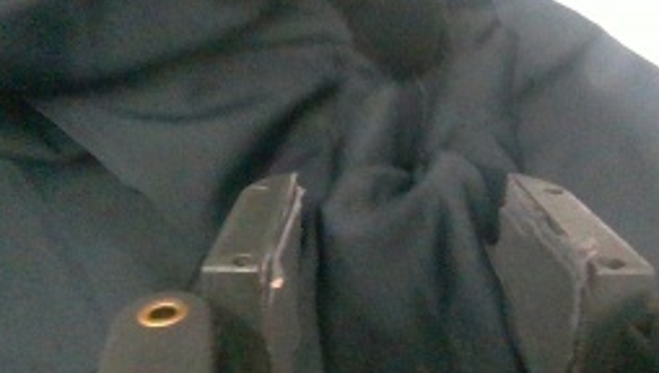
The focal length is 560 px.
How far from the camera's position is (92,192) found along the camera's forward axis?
14.8cm

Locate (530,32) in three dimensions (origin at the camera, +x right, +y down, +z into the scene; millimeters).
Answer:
(58, -44, 160)

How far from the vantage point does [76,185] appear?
0.15 meters

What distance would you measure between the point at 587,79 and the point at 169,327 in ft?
0.43

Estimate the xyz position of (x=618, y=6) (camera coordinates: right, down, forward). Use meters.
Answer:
(0.111, -0.069, 0.213)

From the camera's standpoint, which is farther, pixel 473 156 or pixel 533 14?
pixel 533 14

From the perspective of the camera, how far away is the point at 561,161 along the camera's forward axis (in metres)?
0.14

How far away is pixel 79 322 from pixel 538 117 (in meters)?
0.12

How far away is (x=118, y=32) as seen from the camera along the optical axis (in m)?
0.15

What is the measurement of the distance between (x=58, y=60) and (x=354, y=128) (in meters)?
0.08

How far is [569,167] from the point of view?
137 mm

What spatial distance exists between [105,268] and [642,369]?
0.11 meters

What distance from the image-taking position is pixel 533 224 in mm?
85

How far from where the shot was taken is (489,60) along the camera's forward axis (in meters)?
0.15

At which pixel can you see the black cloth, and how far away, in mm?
(406,309), 96 mm

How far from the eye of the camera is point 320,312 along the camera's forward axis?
98 millimetres

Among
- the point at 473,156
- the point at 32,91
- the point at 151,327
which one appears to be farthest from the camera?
the point at 32,91

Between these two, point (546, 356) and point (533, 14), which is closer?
point (546, 356)
